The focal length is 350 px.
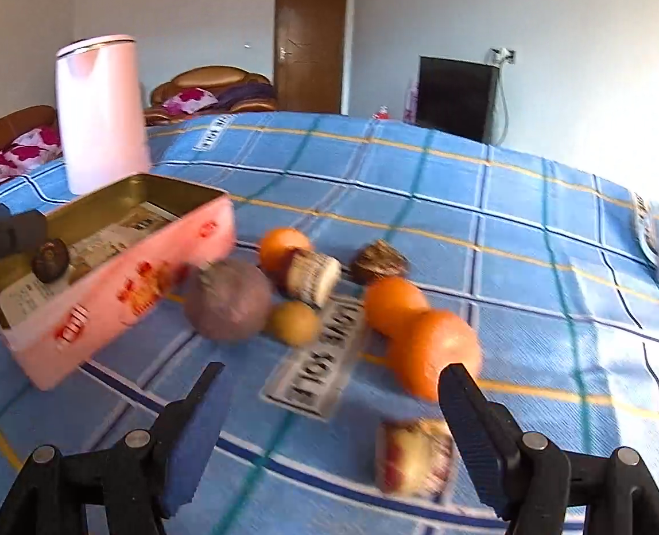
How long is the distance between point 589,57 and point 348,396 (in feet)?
4.904

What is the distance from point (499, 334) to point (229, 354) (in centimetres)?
16.9

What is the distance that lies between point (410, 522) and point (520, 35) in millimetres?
1858

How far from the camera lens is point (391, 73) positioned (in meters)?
2.779

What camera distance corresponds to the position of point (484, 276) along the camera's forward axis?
265 millimetres

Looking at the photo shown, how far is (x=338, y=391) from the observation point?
17.3 centimetres

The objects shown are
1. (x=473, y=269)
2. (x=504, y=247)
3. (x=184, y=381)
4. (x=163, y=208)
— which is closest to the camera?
(x=184, y=381)

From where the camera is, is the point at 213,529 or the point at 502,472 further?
the point at 213,529

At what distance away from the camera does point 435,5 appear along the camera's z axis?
1.855 metres

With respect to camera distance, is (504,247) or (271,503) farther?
(504,247)

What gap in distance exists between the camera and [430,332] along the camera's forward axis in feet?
0.523

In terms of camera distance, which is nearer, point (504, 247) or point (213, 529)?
point (213, 529)

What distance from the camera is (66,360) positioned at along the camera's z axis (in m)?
0.163

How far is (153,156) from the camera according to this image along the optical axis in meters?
0.503

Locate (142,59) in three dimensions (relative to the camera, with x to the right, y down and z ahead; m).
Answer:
(-2.258, -2.520, 3.263)

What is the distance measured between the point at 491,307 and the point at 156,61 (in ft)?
14.953

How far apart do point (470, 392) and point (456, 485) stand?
0.253ft

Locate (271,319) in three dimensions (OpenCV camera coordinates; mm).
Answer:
(-33, 29, 196)

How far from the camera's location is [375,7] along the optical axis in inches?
113.47

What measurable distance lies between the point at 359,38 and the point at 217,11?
173.6cm

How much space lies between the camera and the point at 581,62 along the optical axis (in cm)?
93.6

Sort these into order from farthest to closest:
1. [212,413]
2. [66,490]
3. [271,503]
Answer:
[271,503], [212,413], [66,490]

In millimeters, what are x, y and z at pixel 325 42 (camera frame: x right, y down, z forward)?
(-55, -2827, 3784)
